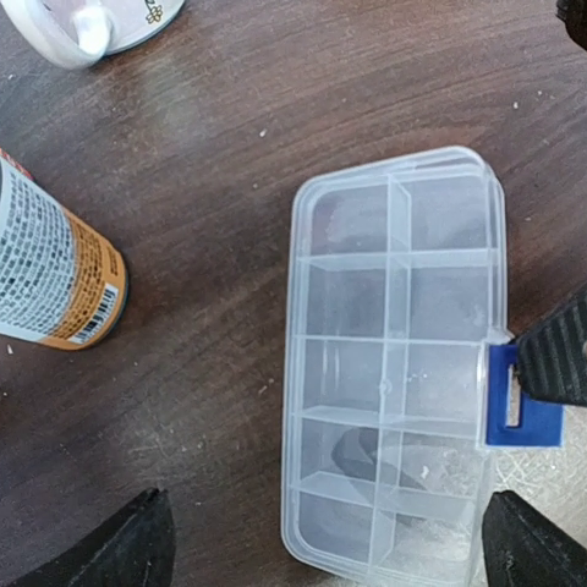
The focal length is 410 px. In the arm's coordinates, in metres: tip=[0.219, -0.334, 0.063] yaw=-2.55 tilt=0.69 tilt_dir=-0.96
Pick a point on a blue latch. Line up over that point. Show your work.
Blue latch: at (541, 421)
Where the gripper would land: (331, 483)
Error right in the picture ≈ 0.050 m
Error up in the picture ≈ 0.023 m
Picture right, in the arm's axes = (cos(yaw), sin(yaw)) = (cos(-2.55), sin(-2.55)) = (-0.830, -0.558)
Picture up, in the arm's axes = (-sin(yaw), cos(yaw)) = (0.558, -0.830)
Move = error right × picture right + error up × picture up = 0.050 × (-0.830, -0.558) + 0.023 × (0.558, -0.830) = (-0.029, -0.047) m
Goal = tip + move = (0.219, -0.334) + (-0.029, -0.047) = (0.190, -0.381) m
Length of the move = √((-0.029)² + (-0.047)²) = 0.055 m
Lined up already (within 0.02 m)? 0.055 ≥ 0.02, so no
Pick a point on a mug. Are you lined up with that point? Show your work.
Mug: at (62, 39)
Where the gripper would land: (331, 483)
Error right in the picture ≈ -0.122 m
Error up in the picture ≈ 0.179 m
Picture right, in the arm's axes = (cos(yaw), sin(yaw)) = (cos(-2.55), sin(-2.55)) = (-0.830, -0.558)
Picture up, in the arm's axes = (-sin(yaw), cos(yaw)) = (0.558, -0.830)
Move = error right × picture right + error up × picture up = -0.122 × (-0.830, -0.558) + 0.179 × (0.558, -0.830) = (0.201, -0.080) m
Goal = tip + move = (0.219, -0.334) + (0.201, -0.080) = (0.420, -0.414) m
Length of the move = √(0.201² + (-0.080)²) = 0.216 m
Lined up (within 0.02 m)? 0.216 ≥ 0.02, so no
